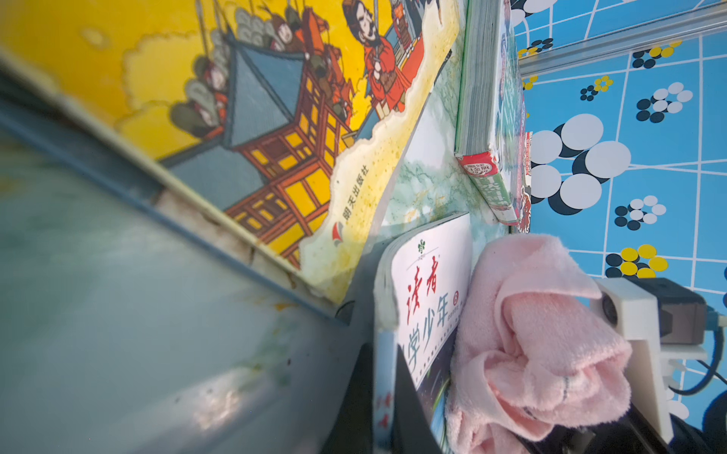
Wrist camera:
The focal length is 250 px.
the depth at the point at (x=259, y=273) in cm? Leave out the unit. 6.9
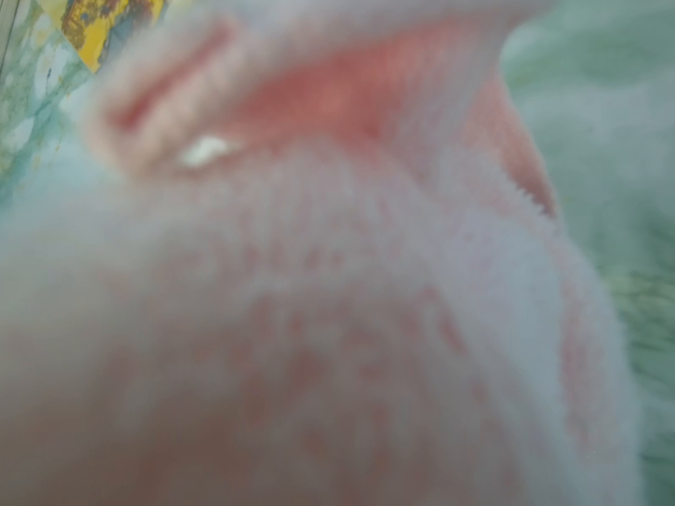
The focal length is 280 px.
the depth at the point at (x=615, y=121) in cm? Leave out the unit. 8.4
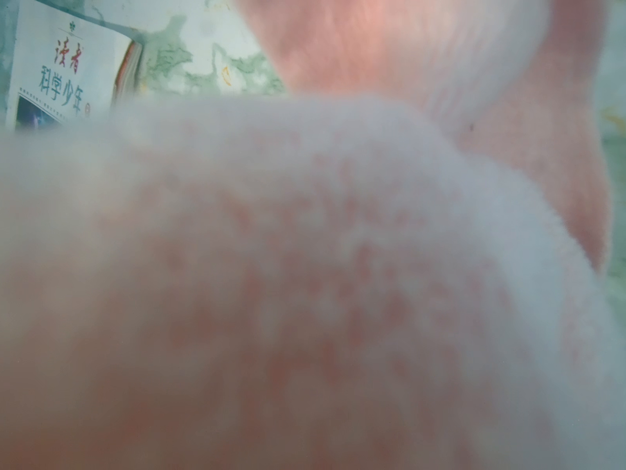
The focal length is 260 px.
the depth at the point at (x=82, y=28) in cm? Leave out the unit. 22.6
